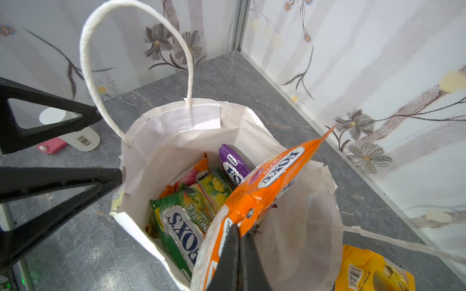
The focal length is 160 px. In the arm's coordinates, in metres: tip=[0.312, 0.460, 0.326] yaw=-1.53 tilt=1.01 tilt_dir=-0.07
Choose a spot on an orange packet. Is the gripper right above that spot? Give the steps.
Orange packet: at (262, 187)
Spot straight below the gripper: (237, 233)
Gap right in the image ≈ 0.012 m
Gap up in the image ≈ 0.020 m
Image right, in the arm's axes = (cos(yaw), sin(yaw)) = (cos(-1.53), sin(-1.53)) = (0.041, -0.999)
Image up, in the arm's axes = (-sin(yaw), cos(yaw)) = (0.999, 0.041)
Move = gap right × image right + gap up × image up = 0.012 × (0.041, -0.999) + 0.020 × (0.999, 0.041) = (0.020, -0.011) m
Goal = tip + move = (0.312, 0.460) + (0.020, -0.011) = (0.332, 0.449) m
Distance to move = √(0.020² + (-0.011)²) = 0.023 m
Lined up (within 0.02 m)? 0.023 ≥ 0.02, so no
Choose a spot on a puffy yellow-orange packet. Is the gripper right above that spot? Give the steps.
Puffy yellow-orange packet: at (368, 272)
Spot straight below the gripper: (237, 233)
Gap right in the image ≈ 0.303 m
Gap up in the image ≈ -0.053 m
Image right, in the arm's axes = (cos(yaw), sin(yaw)) = (cos(-1.53), sin(-1.53)) = (0.041, -0.999)
Image up, in the arm's axes = (-sin(yaw), cos(yaw)) = (0.999, 0.041)
Move = gap right × image right + gap up × image up = 0.303 × (0.041, -0.999) + (-0.053) × (0.999, 0.041) = (-0.041, -0.305) m
Goal = tip + move = (0.312, 0.460) + (-0.041, -0.305) = (0.271, 0.155) m
Distance to move = √((-0.041)² + (-0.305)²) = 0.308 m
Lined up (within 0.02 m)? 0.308 ≥ 0.02, so no
